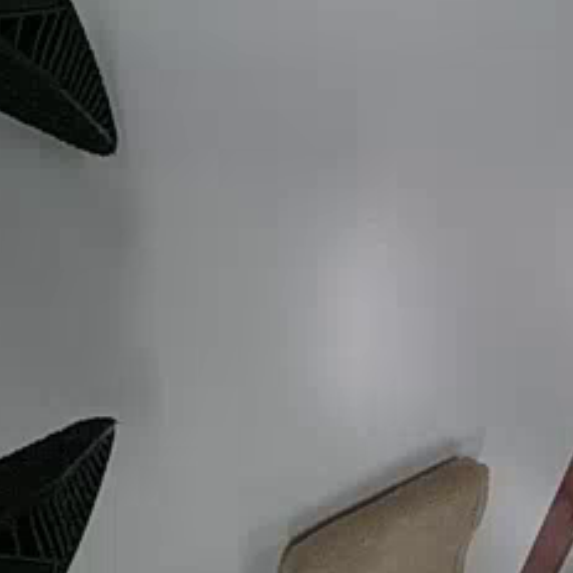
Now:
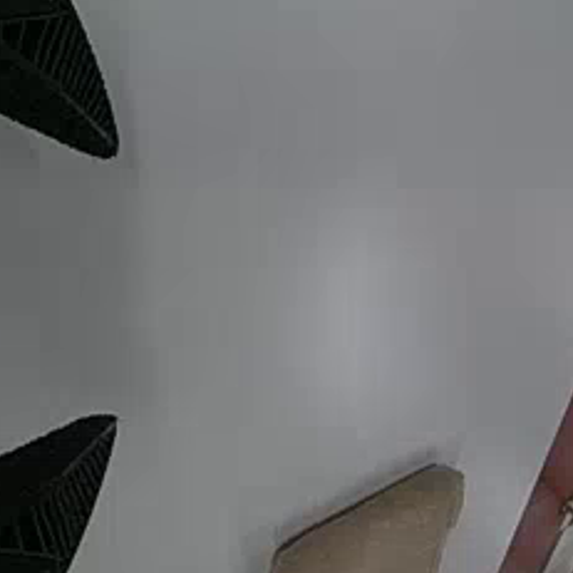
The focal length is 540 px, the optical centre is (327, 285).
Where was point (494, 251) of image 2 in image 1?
[519, 258]
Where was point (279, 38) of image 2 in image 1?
[296, 32]
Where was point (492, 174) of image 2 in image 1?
[518, 178]
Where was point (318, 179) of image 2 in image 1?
[336, 183]
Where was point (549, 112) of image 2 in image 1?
out of view
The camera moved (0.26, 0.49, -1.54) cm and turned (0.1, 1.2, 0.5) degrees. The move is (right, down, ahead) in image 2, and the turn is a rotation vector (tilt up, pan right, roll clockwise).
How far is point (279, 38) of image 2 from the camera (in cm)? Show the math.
Match in image 1: (296, 32)
Lens distortion: small
Without the rotation = (296, 32) rotated by (-0.1, -1.2, -0.5) degrees = (282, 33)
Shift in y = 33 - 38 = -5 px, too small to triangulate
Estimated depth: about 22.0 cm
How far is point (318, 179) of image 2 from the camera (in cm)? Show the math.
Match in image 1: (336, 183)
Lens distortion: small
Without the rotation = (336, 183) rotated by (-0.1, -1.2, -0.5) degrees = (324, 184)
Shift in x = 324 - 318 = 6 px, too small to triangulate
Estimated depth: about 26.2 cm
